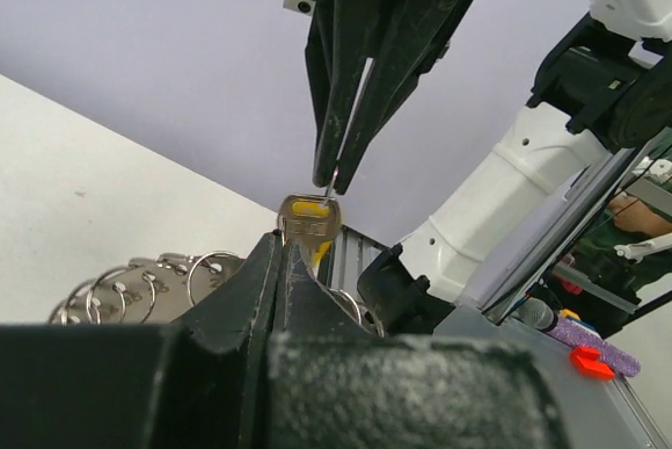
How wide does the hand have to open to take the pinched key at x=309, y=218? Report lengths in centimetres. Roughly 2.4 centimetres.
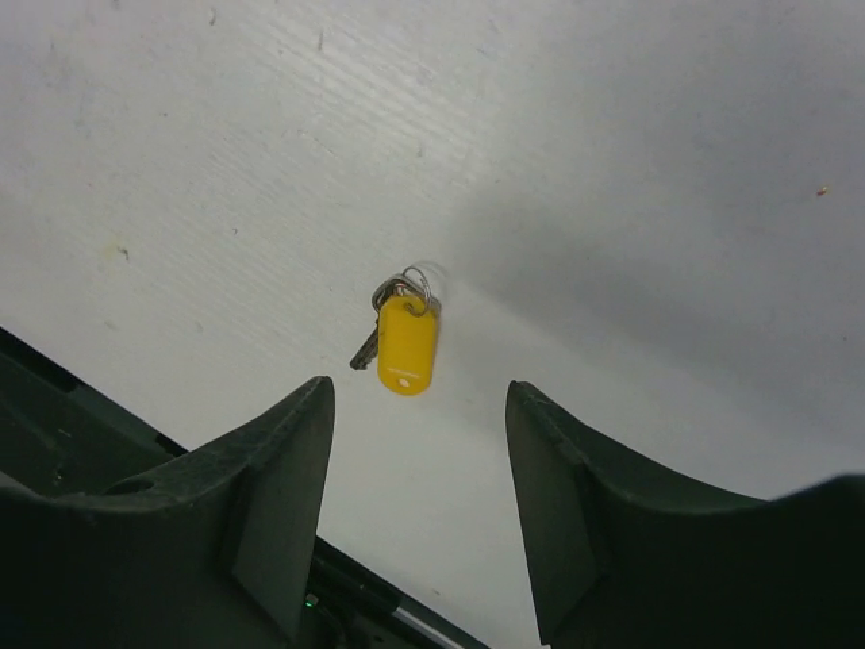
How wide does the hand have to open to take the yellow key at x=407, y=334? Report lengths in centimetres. Roughly 2.3 centimetres.
